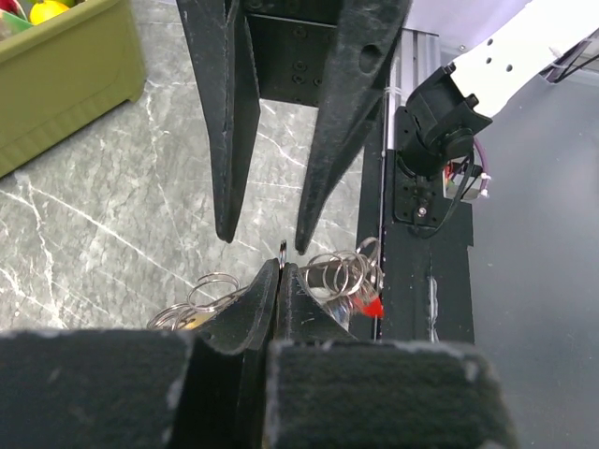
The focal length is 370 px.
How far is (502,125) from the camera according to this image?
0.59 m

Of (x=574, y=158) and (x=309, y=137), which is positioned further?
(x=574, y=158)

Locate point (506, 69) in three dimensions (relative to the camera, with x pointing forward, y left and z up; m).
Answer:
(0.363, -0.209, 0.158)

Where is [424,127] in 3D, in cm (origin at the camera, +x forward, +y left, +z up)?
(42.4, -14.7, 11.5)

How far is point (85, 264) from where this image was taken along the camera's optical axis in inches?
16.50

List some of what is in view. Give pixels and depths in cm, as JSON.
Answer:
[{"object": "red cap", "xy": [372, 307], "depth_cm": 42.9}]

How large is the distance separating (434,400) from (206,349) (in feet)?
0.08

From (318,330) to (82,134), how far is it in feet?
1.72

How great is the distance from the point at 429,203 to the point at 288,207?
19.0 centimetres

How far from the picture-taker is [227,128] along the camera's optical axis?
13.5 centimetres

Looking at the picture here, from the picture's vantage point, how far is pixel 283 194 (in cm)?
48.9

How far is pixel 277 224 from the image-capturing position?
47.0 centimetres

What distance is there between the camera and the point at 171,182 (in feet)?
1.56

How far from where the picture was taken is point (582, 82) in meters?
0.66

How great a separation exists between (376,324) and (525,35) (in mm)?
336

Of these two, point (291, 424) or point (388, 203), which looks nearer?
point (291, 424)

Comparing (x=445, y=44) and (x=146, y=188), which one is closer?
(x=146, y=188)

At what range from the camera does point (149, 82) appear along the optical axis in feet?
1.77
